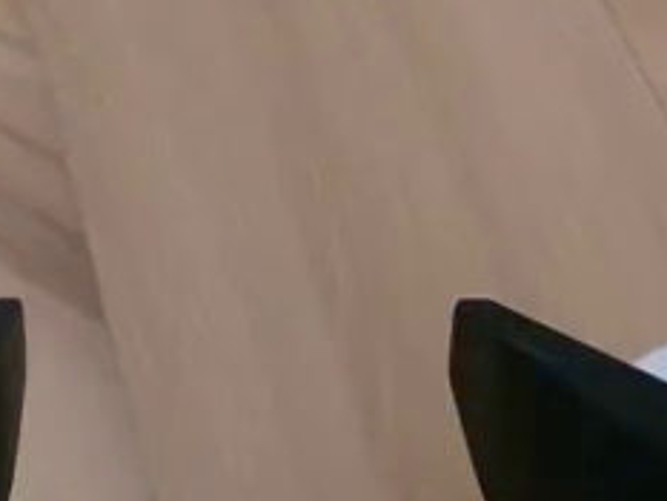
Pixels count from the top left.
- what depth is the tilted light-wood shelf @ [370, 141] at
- Around 32.4 cm
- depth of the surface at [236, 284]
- Around 31.5 cm
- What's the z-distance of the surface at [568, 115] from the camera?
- Around 32.1 cm
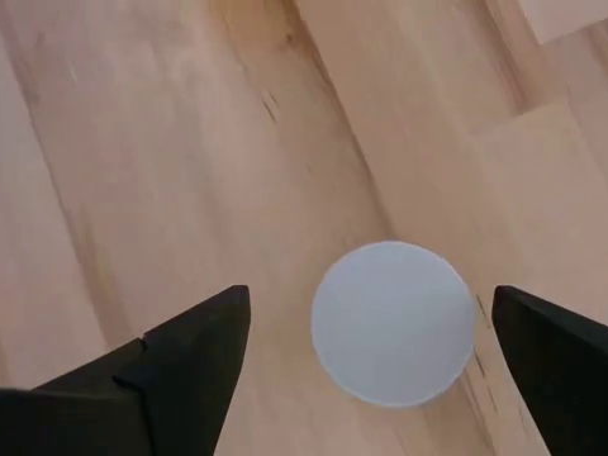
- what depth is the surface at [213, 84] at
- Around 19.6 cm
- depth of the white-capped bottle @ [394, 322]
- Around 10.9 cm
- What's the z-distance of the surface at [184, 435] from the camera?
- Around 7.1 cm
